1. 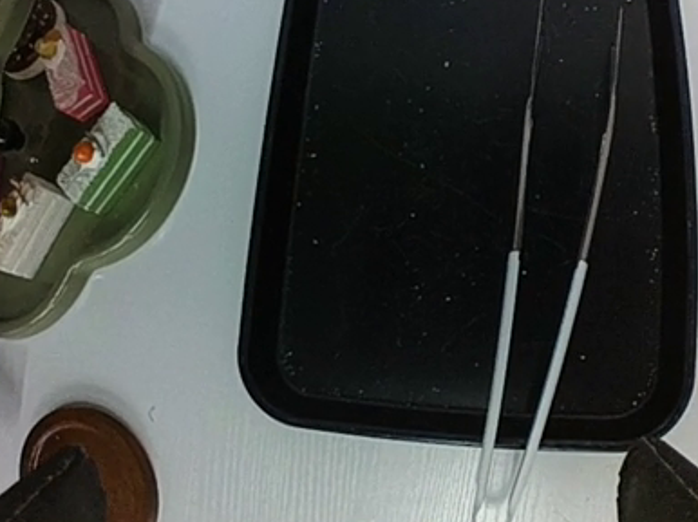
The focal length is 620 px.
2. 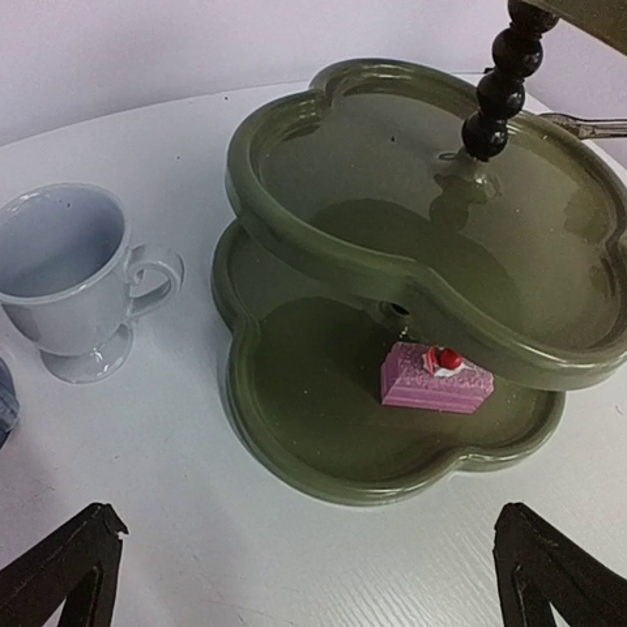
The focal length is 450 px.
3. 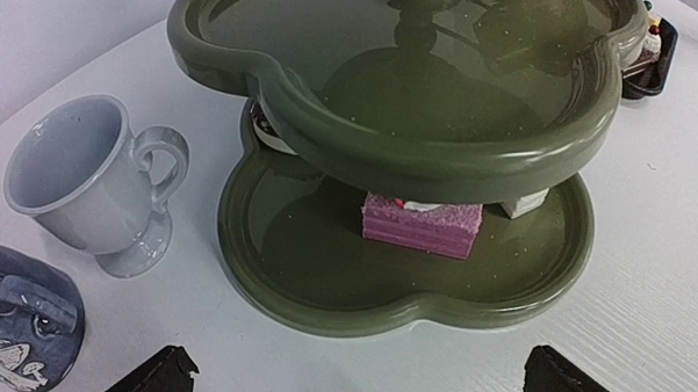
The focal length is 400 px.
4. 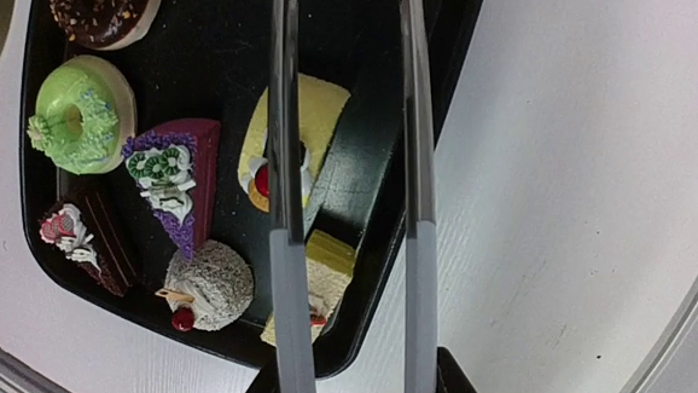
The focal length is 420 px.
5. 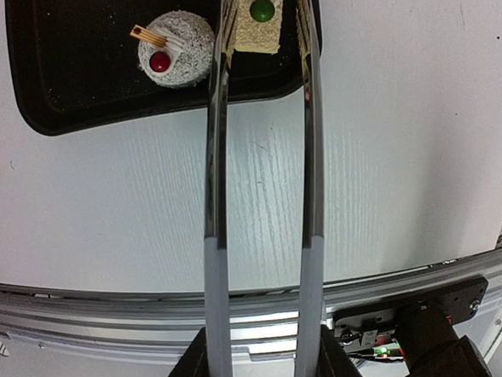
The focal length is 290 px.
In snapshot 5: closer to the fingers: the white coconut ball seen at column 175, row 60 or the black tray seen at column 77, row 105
white coconut ball
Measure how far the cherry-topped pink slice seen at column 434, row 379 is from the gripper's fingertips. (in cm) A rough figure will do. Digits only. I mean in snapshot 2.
18
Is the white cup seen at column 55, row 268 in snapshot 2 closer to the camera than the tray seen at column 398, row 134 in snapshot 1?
yes
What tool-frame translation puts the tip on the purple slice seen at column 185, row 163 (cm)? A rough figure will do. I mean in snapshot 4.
8 left, then 0 up, then 10 forward
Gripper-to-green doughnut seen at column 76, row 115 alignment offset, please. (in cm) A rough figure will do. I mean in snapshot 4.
17 left, then 2 up
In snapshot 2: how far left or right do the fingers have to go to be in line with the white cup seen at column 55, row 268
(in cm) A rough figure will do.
16 left
